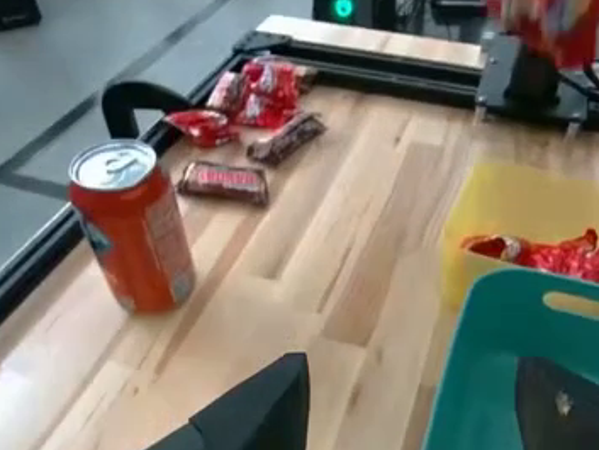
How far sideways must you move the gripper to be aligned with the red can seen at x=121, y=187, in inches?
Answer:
6.6 left
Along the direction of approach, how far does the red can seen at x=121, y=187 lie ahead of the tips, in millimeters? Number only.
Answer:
250
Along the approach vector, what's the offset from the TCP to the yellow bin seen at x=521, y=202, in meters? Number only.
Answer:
0.387
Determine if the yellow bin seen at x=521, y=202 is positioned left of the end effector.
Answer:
no
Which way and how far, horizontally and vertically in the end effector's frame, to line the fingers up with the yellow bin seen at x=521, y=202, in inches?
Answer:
4.9 right, 1.6 down
